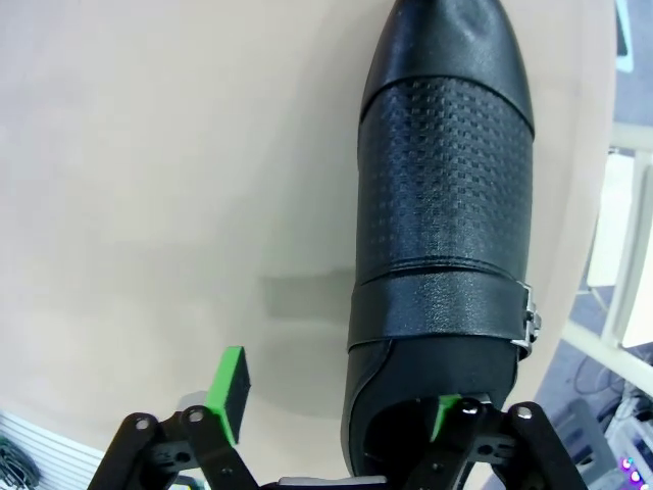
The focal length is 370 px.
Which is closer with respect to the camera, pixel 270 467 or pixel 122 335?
pixel 122 335

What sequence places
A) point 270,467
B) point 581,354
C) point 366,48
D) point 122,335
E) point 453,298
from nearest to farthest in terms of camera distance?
1. point 453,298
2. point 366,48
3. point 122,335
4. point 270,467
5. point 581,354

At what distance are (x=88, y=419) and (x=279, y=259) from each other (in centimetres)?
24.2

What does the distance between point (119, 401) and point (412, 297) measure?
25.3cm

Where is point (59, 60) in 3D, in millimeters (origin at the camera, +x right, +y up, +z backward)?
(-163, 117, -161)

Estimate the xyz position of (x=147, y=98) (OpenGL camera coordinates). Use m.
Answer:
(-0.097, 0.083, -0.171)

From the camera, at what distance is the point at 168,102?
173 millimetres

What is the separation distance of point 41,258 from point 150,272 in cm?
9.5

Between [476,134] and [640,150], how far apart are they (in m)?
0.534

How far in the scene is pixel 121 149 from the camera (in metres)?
0.181

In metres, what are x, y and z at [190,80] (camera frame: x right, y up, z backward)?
(-0.071, 0.089, -0.169)

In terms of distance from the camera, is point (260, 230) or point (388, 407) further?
point (260, 230)

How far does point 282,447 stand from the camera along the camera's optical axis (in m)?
0.253

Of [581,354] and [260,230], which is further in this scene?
[581,354]

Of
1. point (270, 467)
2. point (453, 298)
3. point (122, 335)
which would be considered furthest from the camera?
point (270, 467)

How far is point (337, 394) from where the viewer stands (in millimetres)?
232

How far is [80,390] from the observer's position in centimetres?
24.5

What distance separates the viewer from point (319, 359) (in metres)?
0.223

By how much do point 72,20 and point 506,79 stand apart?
238mm

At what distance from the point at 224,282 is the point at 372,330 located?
0.112 meters

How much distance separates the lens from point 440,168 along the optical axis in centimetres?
12.4

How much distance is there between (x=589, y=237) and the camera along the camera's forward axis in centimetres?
19.2

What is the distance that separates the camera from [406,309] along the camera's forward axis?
0.118 metres
